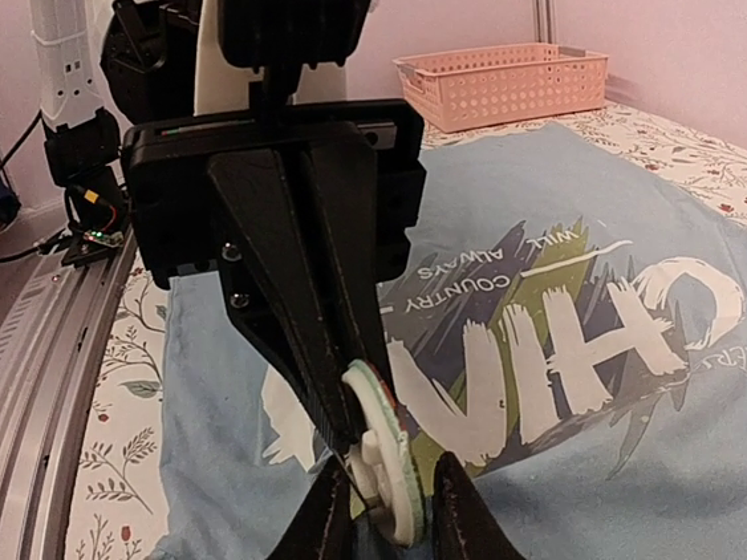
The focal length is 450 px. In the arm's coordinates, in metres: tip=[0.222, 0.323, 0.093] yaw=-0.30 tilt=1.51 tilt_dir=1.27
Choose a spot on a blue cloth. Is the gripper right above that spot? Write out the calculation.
Blue cloth: pixel (572, 297)
Going straight down, the gripper lands at: (390, 470)
Offset right in the image ~ 0.107 m
Offset up in the image ~ 0.156 m
Image right, in the arm's axes = (cos(yaw), sin(yaw)) = (cos(-0.30), sin(-0.30)) = (0.955, -0.296)
Image up, in the arm's axes = (-sin(yaw), cos(yaw)) = (0.296, 0.955)
Move = offset right * image right + offset up * image up = 0.107 * (0.955, -0.296) + 0.156 * (0.296, 0.955) = (0.148, 0.117) m
New position = tip + move = (0.222, 0.323) + (0.148, 0.117) = (0.370, 0.440) m
Distance to move = sqrt(0.148**2 + 0.117**2) = 0.189 m
Lined up (within 0.02 m)? 0.189 >= 0.02, so no
